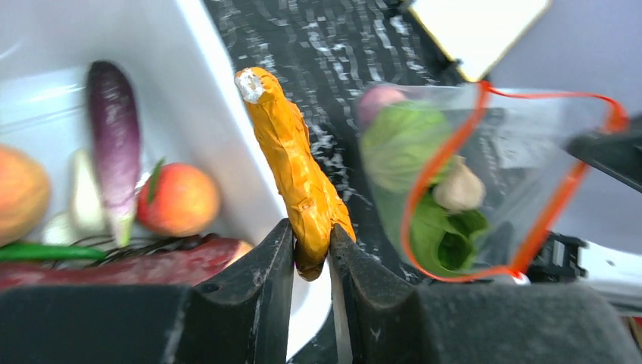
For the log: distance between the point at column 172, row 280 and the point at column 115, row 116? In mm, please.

156 mm

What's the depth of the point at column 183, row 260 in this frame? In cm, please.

Approximately 27 cm.

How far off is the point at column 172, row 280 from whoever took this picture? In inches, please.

10 in from the camera.

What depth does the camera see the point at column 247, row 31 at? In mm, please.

The depth is 422 mm.

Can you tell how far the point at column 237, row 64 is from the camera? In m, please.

The depth is 0.41 m.

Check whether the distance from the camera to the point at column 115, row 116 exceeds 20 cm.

Yes

